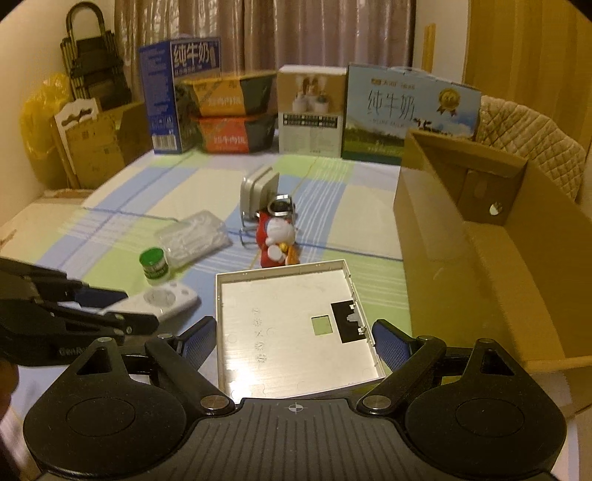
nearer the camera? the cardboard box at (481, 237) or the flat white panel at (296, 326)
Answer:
the flat white panel
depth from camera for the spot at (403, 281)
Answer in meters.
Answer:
around 0.298 m
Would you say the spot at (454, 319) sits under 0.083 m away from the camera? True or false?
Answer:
false
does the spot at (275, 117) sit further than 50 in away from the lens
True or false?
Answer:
false
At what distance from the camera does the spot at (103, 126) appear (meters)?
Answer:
around 0.912 m
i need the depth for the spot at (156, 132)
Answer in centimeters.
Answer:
around 55.6 cm
